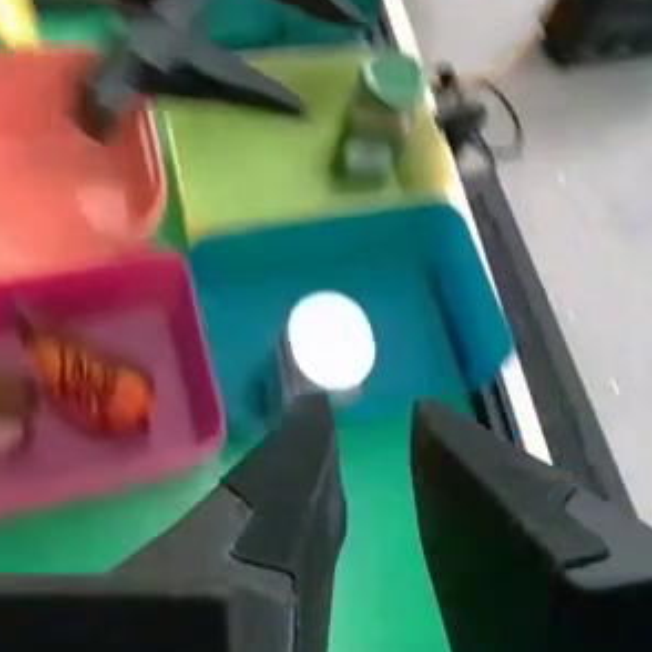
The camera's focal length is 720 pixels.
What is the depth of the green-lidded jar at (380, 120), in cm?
47.2
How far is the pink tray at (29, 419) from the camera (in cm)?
40.3
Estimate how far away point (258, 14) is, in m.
0.521
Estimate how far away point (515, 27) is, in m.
1.947
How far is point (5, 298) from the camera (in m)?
0.414
